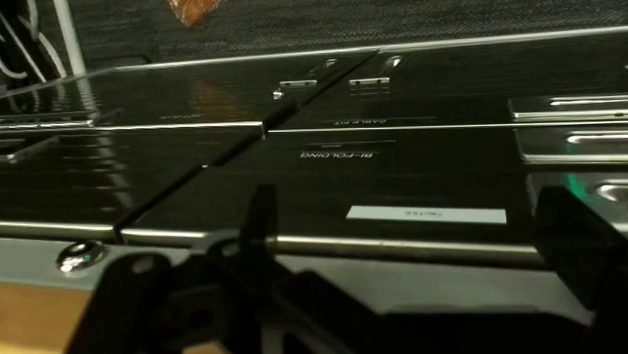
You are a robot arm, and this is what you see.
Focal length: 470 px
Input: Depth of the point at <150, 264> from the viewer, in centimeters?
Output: 10.4 cm
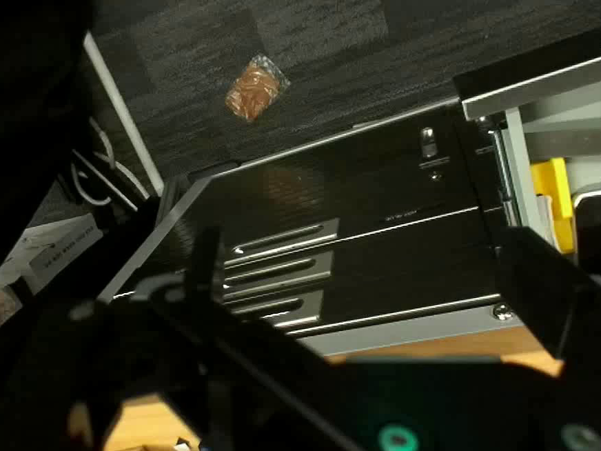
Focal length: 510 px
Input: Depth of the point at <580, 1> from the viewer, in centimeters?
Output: 111.0 cm
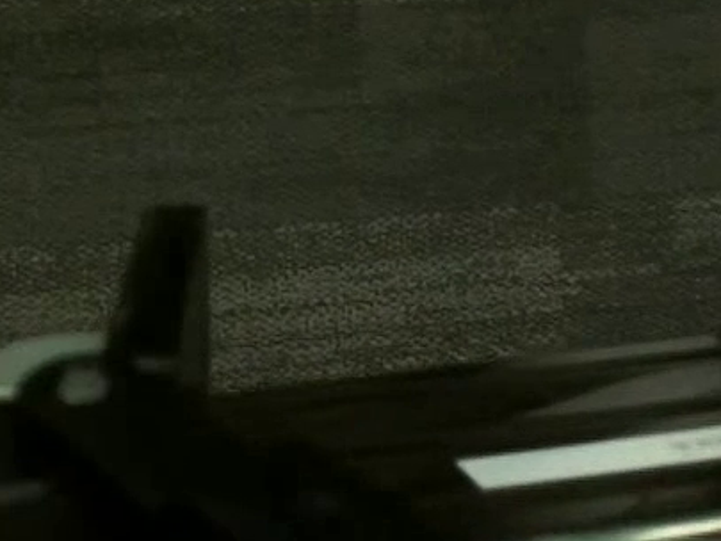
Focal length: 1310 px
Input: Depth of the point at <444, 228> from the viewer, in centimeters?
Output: 103.8 cm
